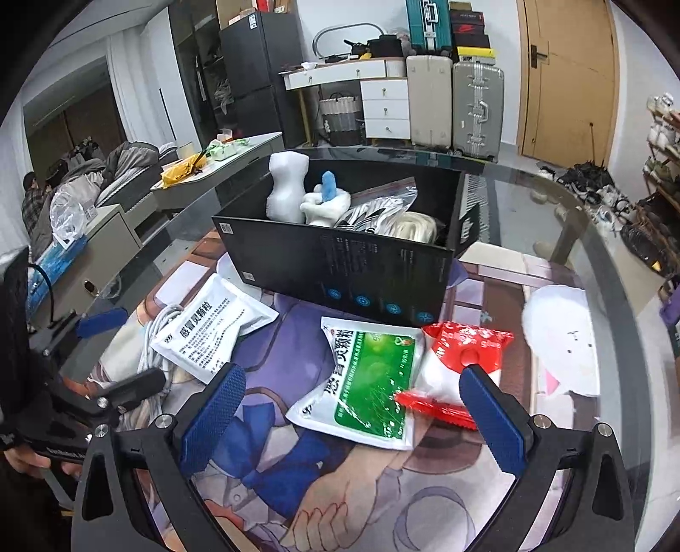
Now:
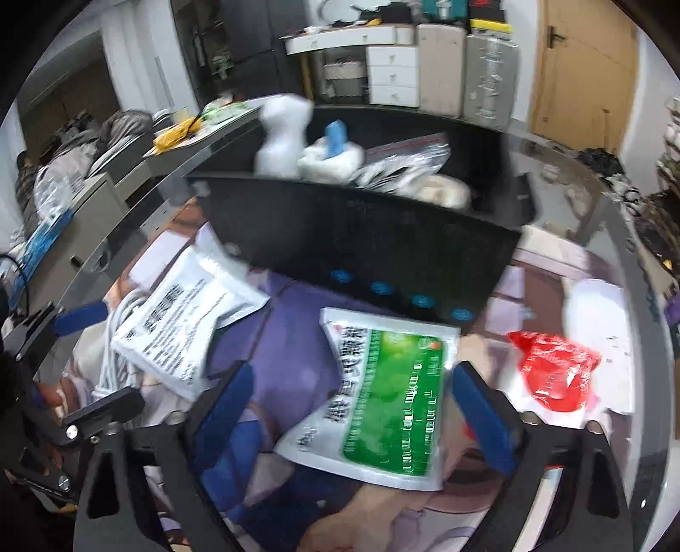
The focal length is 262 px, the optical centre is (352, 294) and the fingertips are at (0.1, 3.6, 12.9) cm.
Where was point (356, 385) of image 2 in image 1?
[344, 367]
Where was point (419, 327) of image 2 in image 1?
[394, 329]
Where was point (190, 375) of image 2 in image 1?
[219, 368]
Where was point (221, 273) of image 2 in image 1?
[240, 294]
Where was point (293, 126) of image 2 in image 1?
[294, 176]
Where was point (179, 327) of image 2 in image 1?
[208, 333]
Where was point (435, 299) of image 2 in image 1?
[404, 306]
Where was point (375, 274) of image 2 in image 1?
[359, 290]
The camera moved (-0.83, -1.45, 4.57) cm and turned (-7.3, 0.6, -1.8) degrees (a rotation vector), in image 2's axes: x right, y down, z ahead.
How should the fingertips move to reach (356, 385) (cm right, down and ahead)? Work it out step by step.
In image 1: (344, 367)
Lens distortion: small
With the camera's turn undone = (344, 367) rotated by (7.3, -0.6, 1.8) degrees = (340, 332)
Parallax in y = 332 - 385 = -53 px
Pixels from centre = 332 - 294 = 38 px
Depth = (focal length * move down - pixels from centre * move ahead) / parallax = (262 * (-1.45) - 38 * 4.57) / (-53) = (-379.9 - 173.66) / (-53) = -553.56 / (-53) = 10.4 cm
Right of the camera ~ 0.1 cm
Down from the camera ~ 3.8 cm
Offset = (right, down, depth) - fingertips = (0.1, 3.8, 10.4) - (0.1, 3.6, 12.9) = (0.0, 0.2, -2.5) cm
Is that point where the fingertips would close? yes
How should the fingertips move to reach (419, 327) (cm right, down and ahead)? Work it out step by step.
In image 1: (394, 329)
Lens distortion: small
With the camera's turn undone = (394, 329) rotated by (7.3, -0.6, 1.8) degrees = (390, 297)
Parallax in y = 297 - 327 = -30 px
Pixels from centre = 297 - 294 = 3 px
Depth = (focal length * move down - pixels from centre * move ahead) / parallax = (262 * (-1.45) - 3 * 4.57) / (-30) = (-379.9 - 13.71) / (-30) = -393.61 / (-30) = 13.1 cm
Right of the camera = (x - centre x) * depth / focal length = (419 - 352) * 13.1 / 262 = 3.3 cm
Down from the camera = (y - centre y) * depth / focal length = (327 - 294) * 13.1 / 262 = 1.7 cm
Offset = (right, down, depth) - fingertips = (3.3, 1.7, 13.1) - (0.1, 3.6, 12.9) = (3.2, -1.9, 0.2) cm
Is that point where the fingertips would close? no
